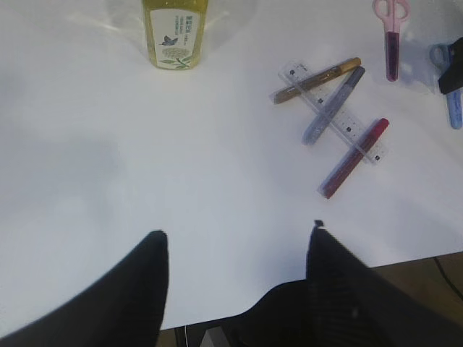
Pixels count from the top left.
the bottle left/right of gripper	Left.
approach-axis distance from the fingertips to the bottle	241 millimeters.
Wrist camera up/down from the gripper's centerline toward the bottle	Up.
